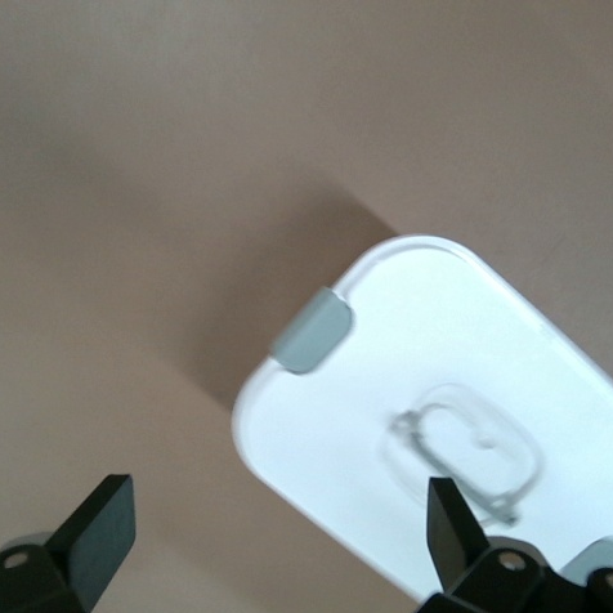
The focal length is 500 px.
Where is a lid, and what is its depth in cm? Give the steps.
Pixel: (417, 370)
Edges: (354, 551), (557, 328)
Span in the image = sqrt((557 - 354)^2 + (551 - 328)^2) = 302 px
True span: about 24.3 cm
Depth = focal length * true span / span in the image = 500 * 24.3 / 302 = 40.2 cm
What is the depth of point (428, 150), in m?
0.48
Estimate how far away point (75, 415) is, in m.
0.54
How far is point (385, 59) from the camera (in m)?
0.46
